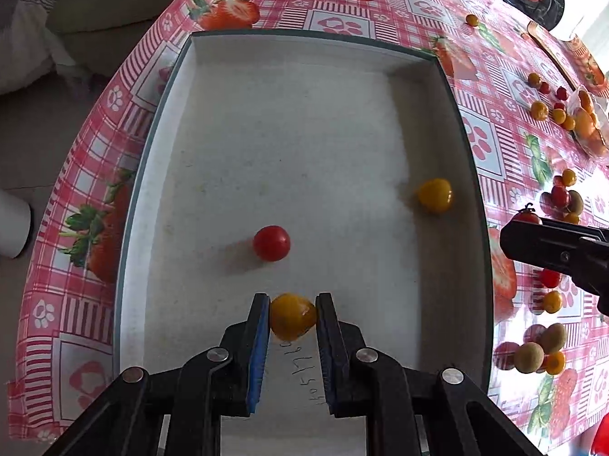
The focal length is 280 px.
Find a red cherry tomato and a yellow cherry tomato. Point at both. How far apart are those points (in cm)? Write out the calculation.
Red cherry tomato: at (527, 216), depth ≈ 10.2 cm
Yellow cherry tomato: at (292, 316), depth ≈ 11.1 cm
Gap across the image ≈ 12.3 cm
Depth gap = 11.1 - 10.2 = 0.9 cm
Straight-line distance = sqrt(gap across the image^2 + depth gap^2) = sqrt(12.3^2 + 0.9^2) = 12.3 cm
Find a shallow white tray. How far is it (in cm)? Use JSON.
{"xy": [291, 42], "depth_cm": 18.8}
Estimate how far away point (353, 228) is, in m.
0.17
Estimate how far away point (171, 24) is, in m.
0.18
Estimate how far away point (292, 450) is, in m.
0.13
